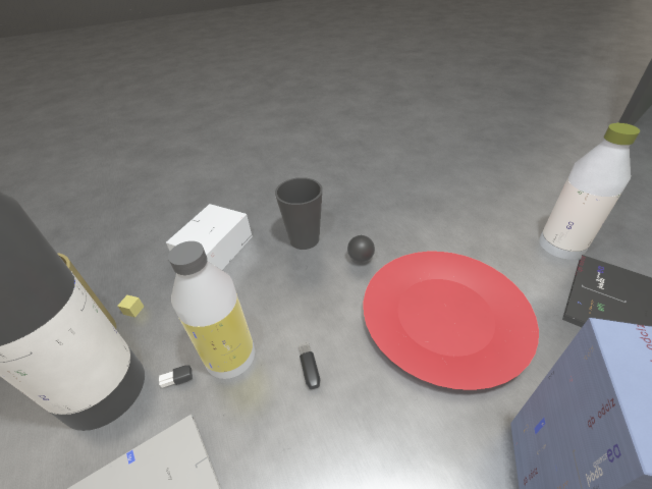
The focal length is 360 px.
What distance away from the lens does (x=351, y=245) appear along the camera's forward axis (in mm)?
509

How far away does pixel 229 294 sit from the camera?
341mm

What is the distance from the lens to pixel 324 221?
0.60 meters

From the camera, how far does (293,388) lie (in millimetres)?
394

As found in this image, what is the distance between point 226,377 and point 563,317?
406mm

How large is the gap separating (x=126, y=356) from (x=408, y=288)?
0.34 m

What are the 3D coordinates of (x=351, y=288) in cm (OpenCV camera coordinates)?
(3.6, 6.1, 49.4)

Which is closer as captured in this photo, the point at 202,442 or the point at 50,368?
the point at 50,368

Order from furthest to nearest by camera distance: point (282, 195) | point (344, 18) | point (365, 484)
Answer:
point (344, 18), point (282, 195), point (365, 484)

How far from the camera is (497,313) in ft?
1.46

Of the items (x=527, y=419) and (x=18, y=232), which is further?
(x=527, y=419)

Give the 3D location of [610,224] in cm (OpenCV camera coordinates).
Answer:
(44.5, -3.1, 56.4)

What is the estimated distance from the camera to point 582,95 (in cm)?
93.5

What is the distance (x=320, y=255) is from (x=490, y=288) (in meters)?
0.24

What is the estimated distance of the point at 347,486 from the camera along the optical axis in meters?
0.32

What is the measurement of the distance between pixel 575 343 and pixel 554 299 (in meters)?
0.24

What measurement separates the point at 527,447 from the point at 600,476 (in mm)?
114

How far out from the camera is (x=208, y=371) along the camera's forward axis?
41.2 centimetres

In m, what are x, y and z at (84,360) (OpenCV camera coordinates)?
(-0.215, 0.103, 0.321)

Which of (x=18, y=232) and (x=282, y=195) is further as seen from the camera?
(x=282, y=195)

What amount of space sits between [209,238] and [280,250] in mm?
107

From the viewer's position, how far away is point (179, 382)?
0.40 meters

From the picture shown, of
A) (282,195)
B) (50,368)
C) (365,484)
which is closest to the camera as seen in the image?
(50,368)
